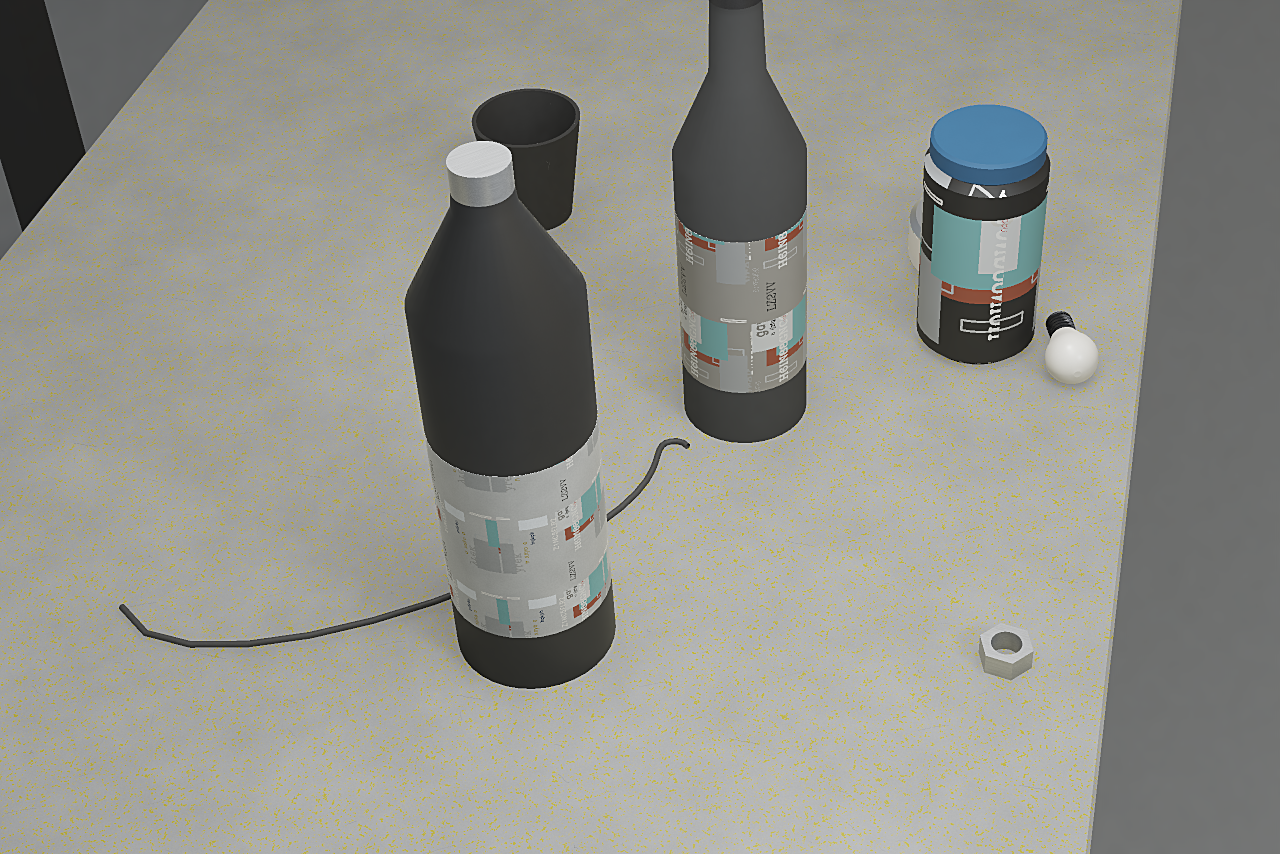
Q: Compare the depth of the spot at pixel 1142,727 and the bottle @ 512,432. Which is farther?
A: spot at pixel 1142,727
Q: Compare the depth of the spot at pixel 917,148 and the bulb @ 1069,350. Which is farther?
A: spot at pixel 917,148
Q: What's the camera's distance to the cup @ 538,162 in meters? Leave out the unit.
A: 1.37
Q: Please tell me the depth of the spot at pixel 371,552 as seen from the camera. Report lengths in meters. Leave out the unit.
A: 1.19
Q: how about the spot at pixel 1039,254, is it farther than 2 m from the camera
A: No.
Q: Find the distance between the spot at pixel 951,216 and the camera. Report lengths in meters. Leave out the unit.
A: 1.22
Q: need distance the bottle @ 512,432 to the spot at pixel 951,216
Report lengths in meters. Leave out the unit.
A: 0.36
